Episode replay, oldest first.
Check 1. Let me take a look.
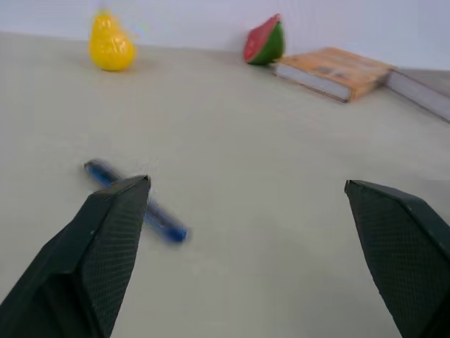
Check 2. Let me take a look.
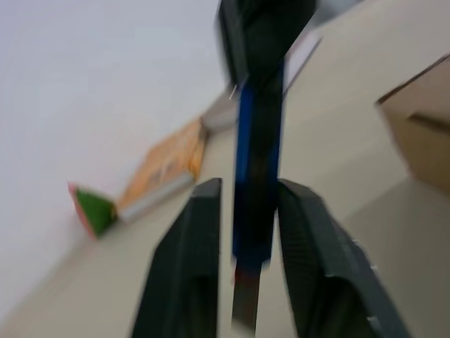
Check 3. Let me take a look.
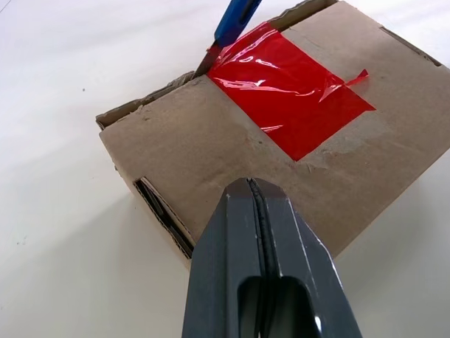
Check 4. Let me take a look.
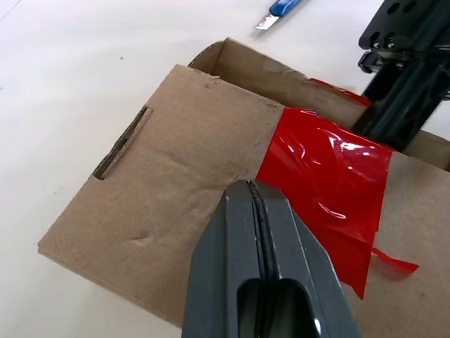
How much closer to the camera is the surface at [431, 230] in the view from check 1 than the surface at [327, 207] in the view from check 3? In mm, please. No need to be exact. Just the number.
37
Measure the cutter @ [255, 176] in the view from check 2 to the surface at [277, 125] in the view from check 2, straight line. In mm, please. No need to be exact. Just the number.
17
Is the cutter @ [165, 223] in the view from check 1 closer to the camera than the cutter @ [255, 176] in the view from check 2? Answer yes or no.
no
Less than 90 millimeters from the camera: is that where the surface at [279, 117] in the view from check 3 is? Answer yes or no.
no
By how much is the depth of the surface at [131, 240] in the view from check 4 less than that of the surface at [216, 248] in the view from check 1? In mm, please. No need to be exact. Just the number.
96
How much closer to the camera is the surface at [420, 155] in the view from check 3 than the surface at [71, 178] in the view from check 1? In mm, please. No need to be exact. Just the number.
115
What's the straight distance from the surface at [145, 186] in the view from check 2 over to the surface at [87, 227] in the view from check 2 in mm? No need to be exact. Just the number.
141
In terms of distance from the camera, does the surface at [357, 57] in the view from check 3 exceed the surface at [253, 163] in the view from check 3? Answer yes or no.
yes
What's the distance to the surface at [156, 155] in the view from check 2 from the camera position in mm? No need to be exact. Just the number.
635
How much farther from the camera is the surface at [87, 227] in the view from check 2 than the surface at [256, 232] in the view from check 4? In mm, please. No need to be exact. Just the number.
472
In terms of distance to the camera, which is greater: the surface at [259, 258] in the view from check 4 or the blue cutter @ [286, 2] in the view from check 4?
blue cutter @ [286, 2] in the view from check 4
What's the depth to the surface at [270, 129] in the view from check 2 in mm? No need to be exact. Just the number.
87
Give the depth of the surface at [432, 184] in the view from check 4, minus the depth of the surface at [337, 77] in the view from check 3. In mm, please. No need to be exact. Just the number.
-23
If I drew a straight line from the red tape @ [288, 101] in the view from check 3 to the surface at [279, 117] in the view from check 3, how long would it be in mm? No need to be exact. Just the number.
10
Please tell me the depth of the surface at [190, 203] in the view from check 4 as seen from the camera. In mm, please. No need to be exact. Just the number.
98
